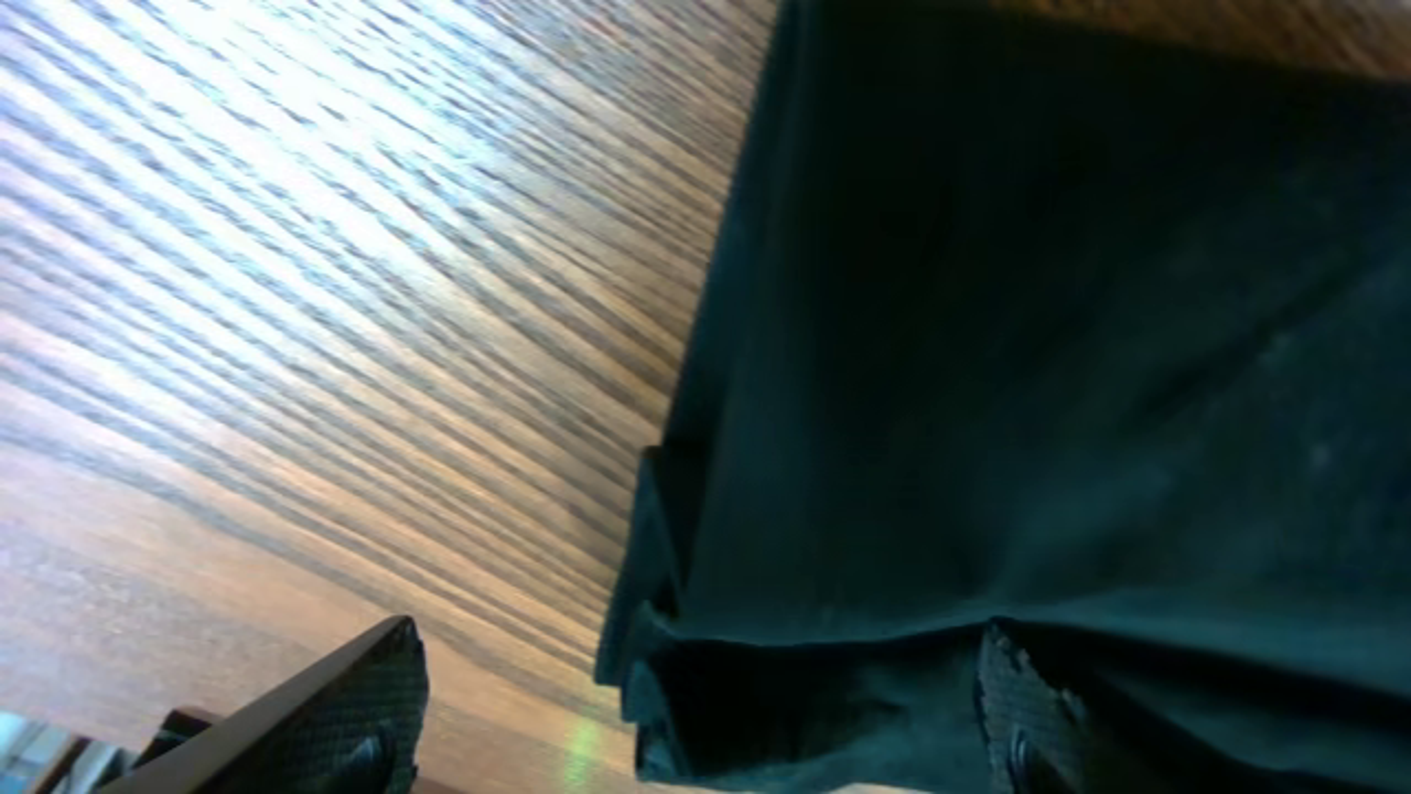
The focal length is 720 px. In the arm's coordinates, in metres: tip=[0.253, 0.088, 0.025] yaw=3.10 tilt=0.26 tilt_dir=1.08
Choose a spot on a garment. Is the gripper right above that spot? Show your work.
Garment: pixel (1041, 420)
Spot straight below the gripper: (720, 512)
Error right in the image ≈ 0.044 m
Error up in the image ≈ 0.021 m
Image right, in the arm's axes = (cos(yaw), sin(yaw)) = (cos(3.10), sin(3.10)) = (-0.999, 0.042)
Image up, in the arm's axes = (-sin(yaw), cos(yaw)) = (-0.042, -0.999)
Move = error right · image right + error up · image up = 0.044 · (-0.999, 0.042) + 0.021 · (-0.042, -0.999) = (-0.045, -0.019) m
Goal = tip + move = (0.253, 0.088) + (-0.045, -0.019) = (0.208, 0.069) m
Distance to move = √((-0.045)² + (-0.019)²) = 0.049 m
Lined up (within 0.02 m)? 0.049 ≥ 0.02, so no
